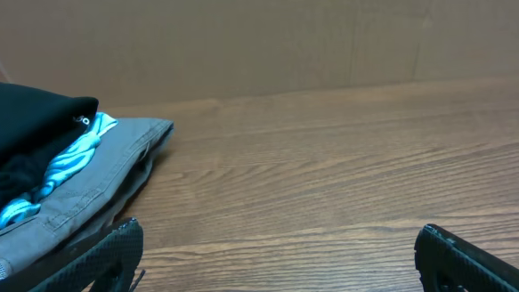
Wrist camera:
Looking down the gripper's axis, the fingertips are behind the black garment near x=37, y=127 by nineteen centimetres.
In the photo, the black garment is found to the left of the gripper.
